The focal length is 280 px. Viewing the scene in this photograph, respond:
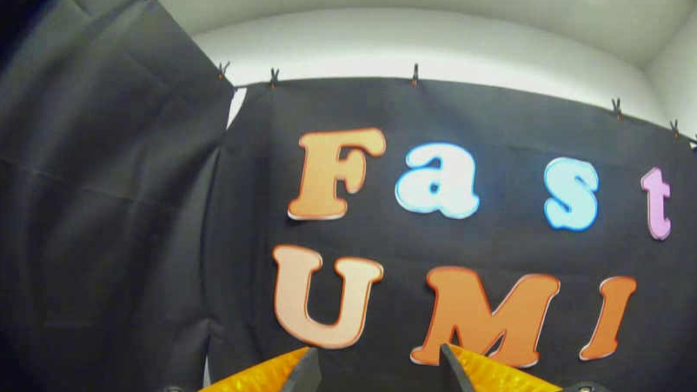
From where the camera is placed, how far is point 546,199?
50.9cm

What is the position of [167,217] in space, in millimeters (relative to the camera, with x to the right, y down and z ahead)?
(-415, 49, 536)

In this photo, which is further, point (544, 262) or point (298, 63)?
point (298, 63)

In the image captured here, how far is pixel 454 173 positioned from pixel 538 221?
227mm

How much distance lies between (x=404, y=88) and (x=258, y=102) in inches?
15.16

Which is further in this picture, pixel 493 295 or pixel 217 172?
pixel 217 172

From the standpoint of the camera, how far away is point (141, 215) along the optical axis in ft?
1.523

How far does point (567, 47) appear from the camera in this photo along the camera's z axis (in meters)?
0.544

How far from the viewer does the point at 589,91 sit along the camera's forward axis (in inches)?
20.97

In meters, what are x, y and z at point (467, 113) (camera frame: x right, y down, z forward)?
(0.273, -0.224, 0.581)

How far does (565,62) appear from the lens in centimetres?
54.6

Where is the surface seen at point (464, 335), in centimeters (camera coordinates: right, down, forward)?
(22.7, 32.0, 45.8)

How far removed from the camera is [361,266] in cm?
55.5

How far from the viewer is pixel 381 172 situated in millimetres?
608

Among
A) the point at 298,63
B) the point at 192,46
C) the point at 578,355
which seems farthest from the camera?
the point at 298,63

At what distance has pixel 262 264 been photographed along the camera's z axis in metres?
0.637

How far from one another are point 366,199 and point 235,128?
1.398 ft

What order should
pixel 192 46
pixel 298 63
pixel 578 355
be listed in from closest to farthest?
pixel 578 355
pixel 192 46
pixel 298 63

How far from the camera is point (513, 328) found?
432 mm

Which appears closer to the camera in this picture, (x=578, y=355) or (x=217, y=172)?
(x=578, y=355)

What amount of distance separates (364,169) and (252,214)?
0.299 metres

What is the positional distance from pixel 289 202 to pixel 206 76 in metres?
0.441

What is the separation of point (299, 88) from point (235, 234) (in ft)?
1.476
